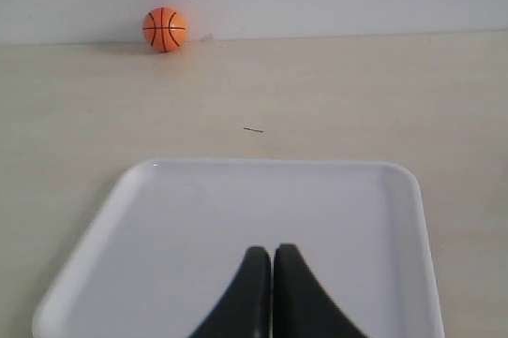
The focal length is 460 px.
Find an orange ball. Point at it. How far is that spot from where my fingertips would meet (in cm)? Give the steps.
Where the fingertips would meet: at (270, 279), depth ≈ 12.0 cm
Orange ball: at (164, 27), depth ≈ 66.6 cm
Ahead = object depth − fingertip depth = 66.6 − 12.0 = 54.6 cm
Right of the fingertips ≈ -15.5 cm
Down from the fingertips ≈ -21.8 cm
Distance = √(ahead² + right² + down²) = √(54.6² + (-15.5)² + (-21.8)²) = 60.8 cm
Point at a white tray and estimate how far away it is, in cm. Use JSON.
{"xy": [157, 257], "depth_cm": 35.7}
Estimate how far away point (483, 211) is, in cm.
36.8
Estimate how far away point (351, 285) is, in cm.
32.1
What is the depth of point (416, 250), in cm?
33.9
